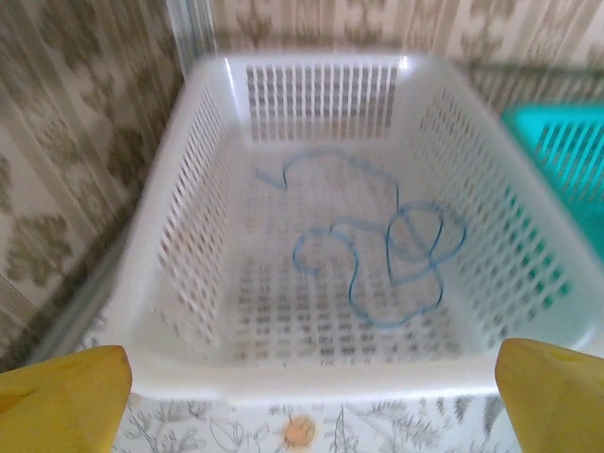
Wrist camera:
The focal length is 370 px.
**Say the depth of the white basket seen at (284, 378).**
Somewhere near 6.4 inches.

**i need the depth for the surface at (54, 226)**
That's 13.1 inches.

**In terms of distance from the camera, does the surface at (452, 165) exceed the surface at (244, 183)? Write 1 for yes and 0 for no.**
0

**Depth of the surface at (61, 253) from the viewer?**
The surface at (61, 253) sits about 13.6 inches away.

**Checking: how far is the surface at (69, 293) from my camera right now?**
It's roughly 14.2 inches from the lens.

